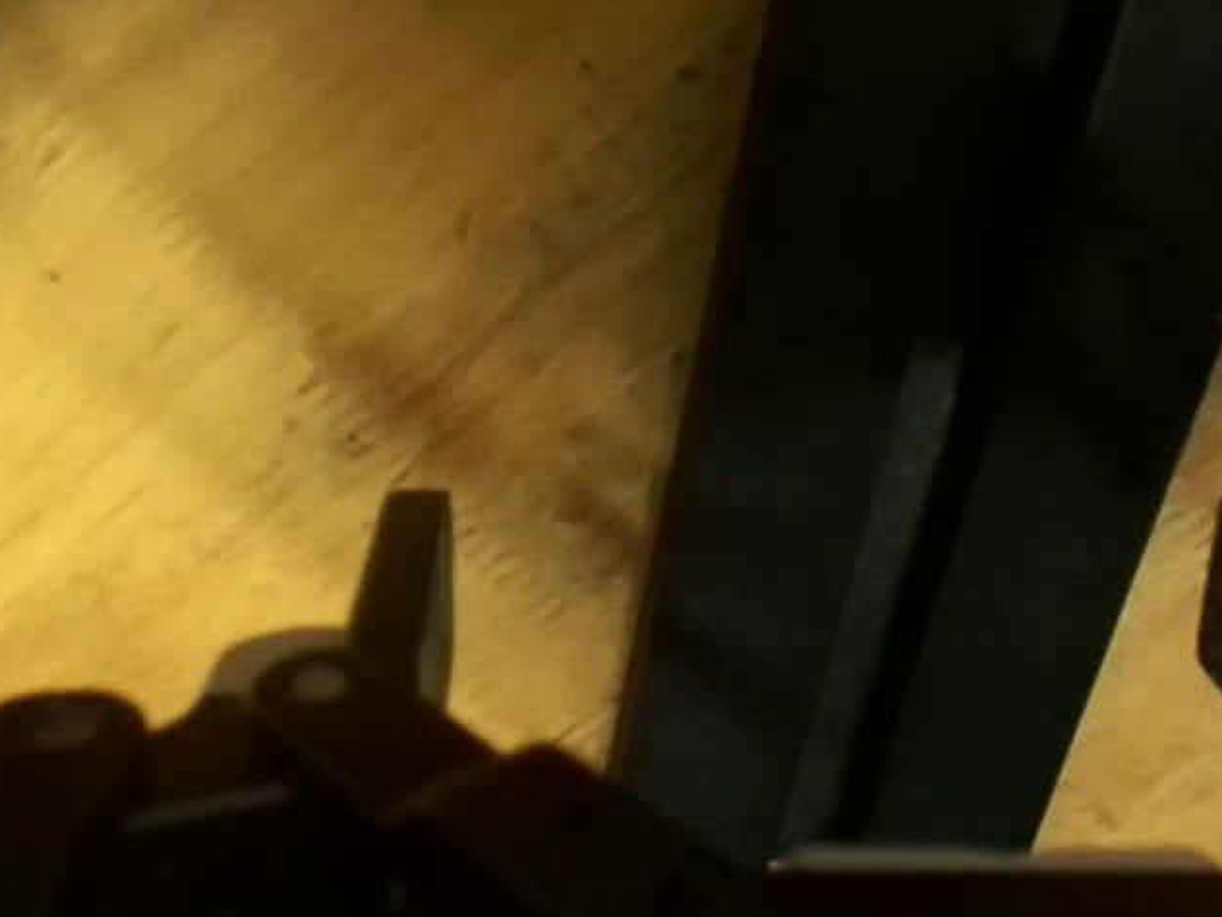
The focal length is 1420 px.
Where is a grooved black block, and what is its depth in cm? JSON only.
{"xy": [1037, 59], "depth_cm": 16.5}
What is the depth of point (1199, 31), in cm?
16.3
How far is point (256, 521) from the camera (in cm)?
20.7
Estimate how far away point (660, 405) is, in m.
0.199
